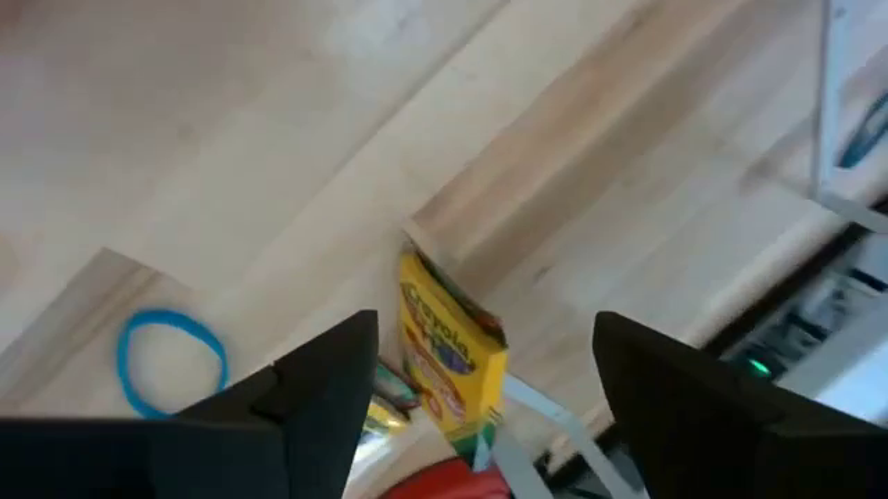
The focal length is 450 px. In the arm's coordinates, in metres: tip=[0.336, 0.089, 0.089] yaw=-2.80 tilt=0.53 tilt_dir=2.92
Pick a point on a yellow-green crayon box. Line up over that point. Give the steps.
Yellow-green crayon box: pixel (451, 333)
Where the gripper would land: (358, 161)
Gap right in the picture: about 0.018 m
Gap up in the picture: about -0.065 m
Picture right, in the arm's axes = (cos(yaw), sin(yaw)) = (cos(-2.80), sin(-2.80)) = (-0.942, -0.335)
Picture up, in the arm's axes = (-sin(yaw), cos(yaw)) = (0.335, -0.942)
Move = gap right * picture right + gap up * picture up = 0.018 * (-0.942, -0.335) + (-0.065) * (0.335, -0.942) = (-0.039, 0.055) m
New position = tip + move = (0.336, 0.089) + (-0.039, 0.055) = (0.297, 0.144) m
Length of the move = sqrt((-0.039)^2 + 0.055^2) = 0.067 m
Lined up already (within 0.02 m)? 0.067 >= 0.02, so no
